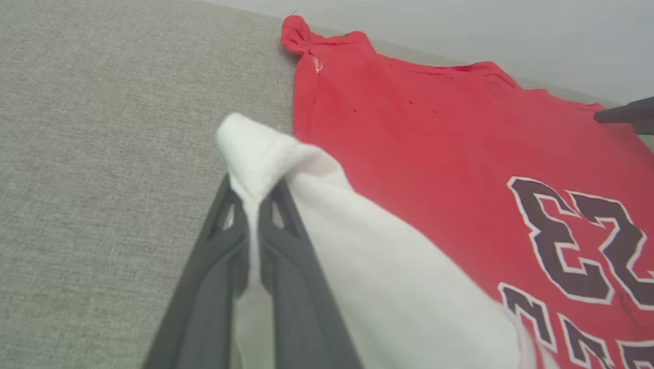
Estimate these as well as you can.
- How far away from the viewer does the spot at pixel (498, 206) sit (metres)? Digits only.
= 0.244
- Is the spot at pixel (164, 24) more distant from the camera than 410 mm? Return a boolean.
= False
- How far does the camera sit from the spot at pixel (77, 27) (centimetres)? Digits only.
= 24.8
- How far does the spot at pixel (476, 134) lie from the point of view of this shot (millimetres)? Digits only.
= 295
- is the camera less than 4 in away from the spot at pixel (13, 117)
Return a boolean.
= False
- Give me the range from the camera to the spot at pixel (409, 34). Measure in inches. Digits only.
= 23.4
